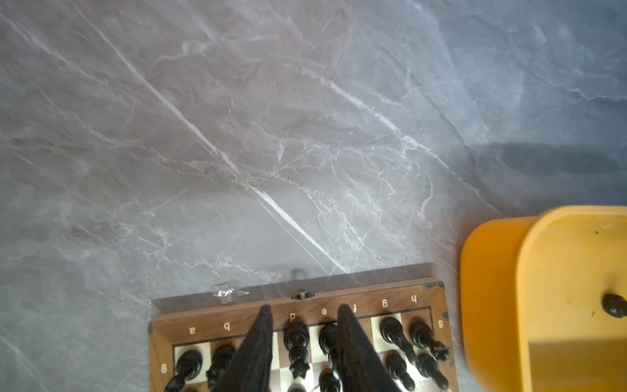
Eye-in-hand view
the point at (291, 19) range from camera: 0.215 meters
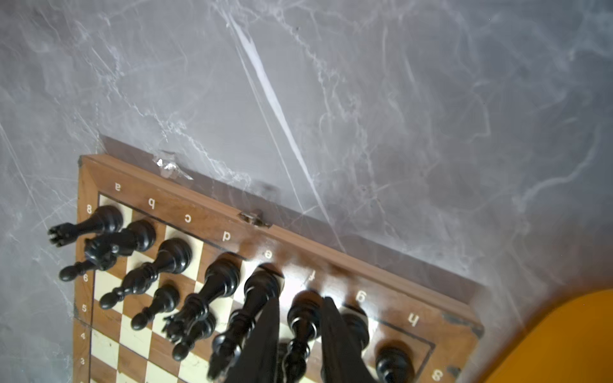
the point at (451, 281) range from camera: 0.111 meters
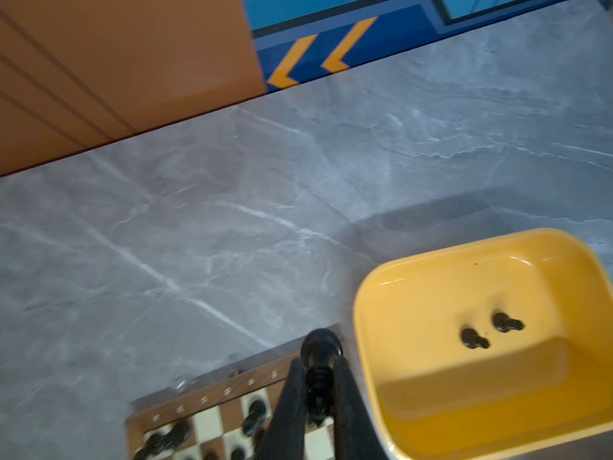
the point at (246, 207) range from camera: 0.340 meters
